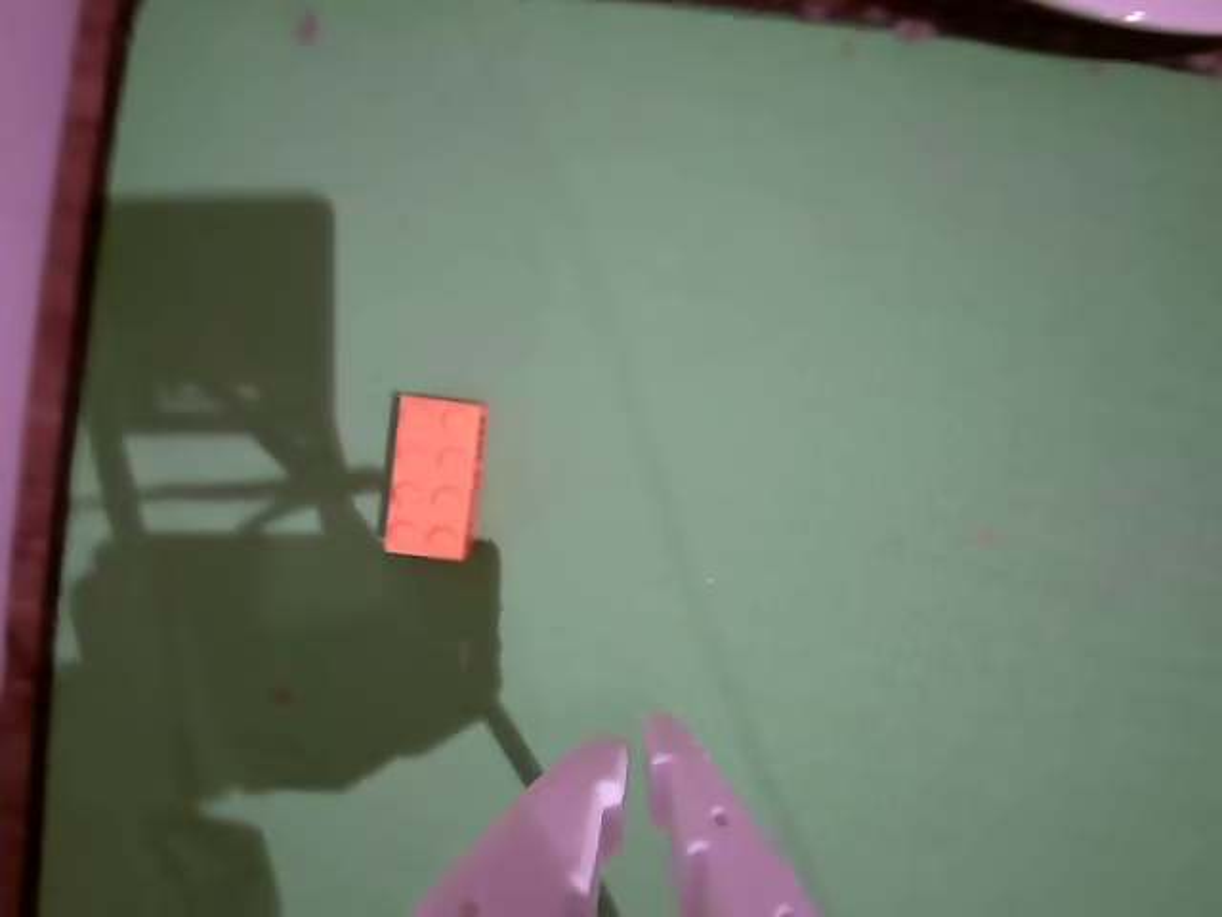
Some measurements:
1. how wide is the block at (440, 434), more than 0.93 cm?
yes
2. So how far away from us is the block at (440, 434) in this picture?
approximately 14.9 cm
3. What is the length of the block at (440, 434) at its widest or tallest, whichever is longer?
approximately 3.5 cm
